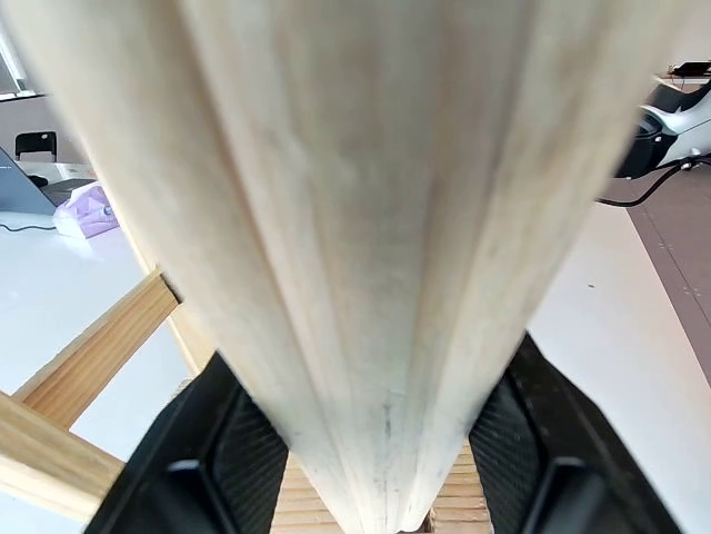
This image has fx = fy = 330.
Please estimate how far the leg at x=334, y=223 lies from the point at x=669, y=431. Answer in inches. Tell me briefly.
Approximately 13 inches.
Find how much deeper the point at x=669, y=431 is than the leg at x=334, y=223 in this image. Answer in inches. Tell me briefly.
Depth difference is 8 inches.
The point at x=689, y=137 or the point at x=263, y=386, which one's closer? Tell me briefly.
The point at x=263, y=386 sits closer.
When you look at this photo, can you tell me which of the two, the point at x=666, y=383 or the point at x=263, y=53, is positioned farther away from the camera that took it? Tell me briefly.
My answer is the point at x=666, y=383.
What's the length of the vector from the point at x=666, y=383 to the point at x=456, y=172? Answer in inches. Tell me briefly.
Straight line: 14 inches.
